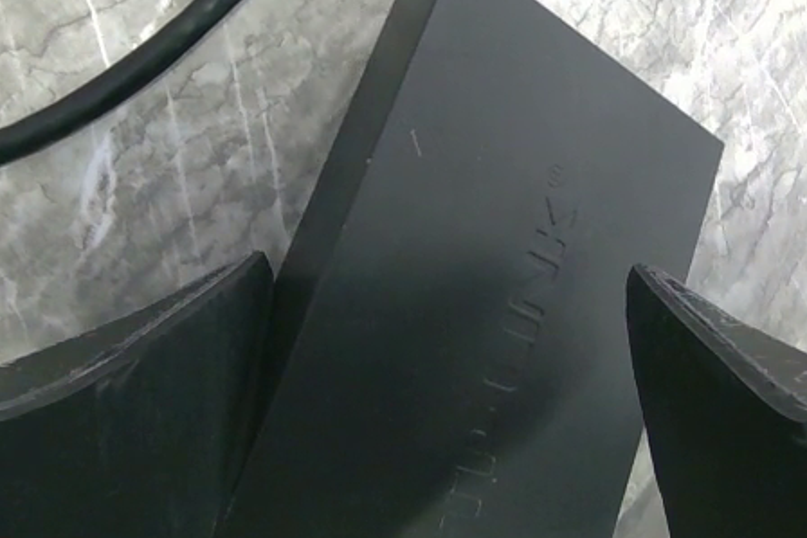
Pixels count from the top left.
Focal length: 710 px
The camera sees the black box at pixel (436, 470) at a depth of six inches.
